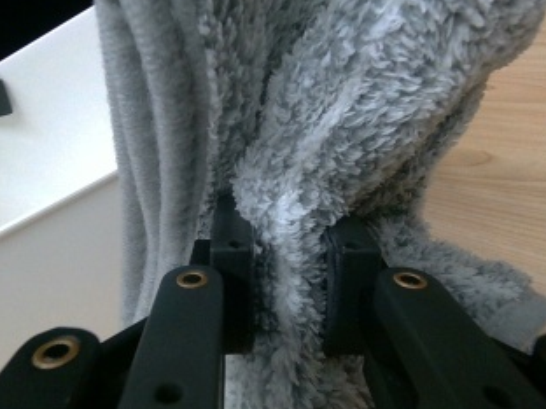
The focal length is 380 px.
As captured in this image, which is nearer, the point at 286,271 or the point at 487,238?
the point at 286,271

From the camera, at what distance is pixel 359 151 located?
0.081 meters

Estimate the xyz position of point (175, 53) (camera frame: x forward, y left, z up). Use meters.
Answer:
(0.078, 0.020, 0.032)

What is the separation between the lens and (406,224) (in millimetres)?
107

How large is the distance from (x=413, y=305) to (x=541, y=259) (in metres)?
0.164

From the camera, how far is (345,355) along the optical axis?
0.270 ft

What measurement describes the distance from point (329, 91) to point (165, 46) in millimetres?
35

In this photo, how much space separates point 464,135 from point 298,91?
8.15 inches

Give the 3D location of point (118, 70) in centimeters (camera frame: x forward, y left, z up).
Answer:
(8.2, 3.5, 3.0)

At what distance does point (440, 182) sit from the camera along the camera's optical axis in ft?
0.782

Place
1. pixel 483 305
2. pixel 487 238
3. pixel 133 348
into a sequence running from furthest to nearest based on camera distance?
pixel 487 238, pixel 483 305, pixel 133 348

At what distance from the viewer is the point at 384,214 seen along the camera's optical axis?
101mm

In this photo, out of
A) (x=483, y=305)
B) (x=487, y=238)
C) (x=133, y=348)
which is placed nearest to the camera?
(x=133, y=348)

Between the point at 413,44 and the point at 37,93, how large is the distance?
24.3 centimetres

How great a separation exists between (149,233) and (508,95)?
0.852 ft

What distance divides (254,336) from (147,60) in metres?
0.064

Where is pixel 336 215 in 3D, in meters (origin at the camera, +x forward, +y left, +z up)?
(0.086, -0.014, -0.003)

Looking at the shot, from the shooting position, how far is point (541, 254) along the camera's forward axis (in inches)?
7.61

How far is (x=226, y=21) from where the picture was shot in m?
0.078

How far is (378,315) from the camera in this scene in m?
0.071

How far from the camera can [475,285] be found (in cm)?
10.6

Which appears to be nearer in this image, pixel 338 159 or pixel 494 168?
pixel 338 159

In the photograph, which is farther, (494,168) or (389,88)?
(494,168)
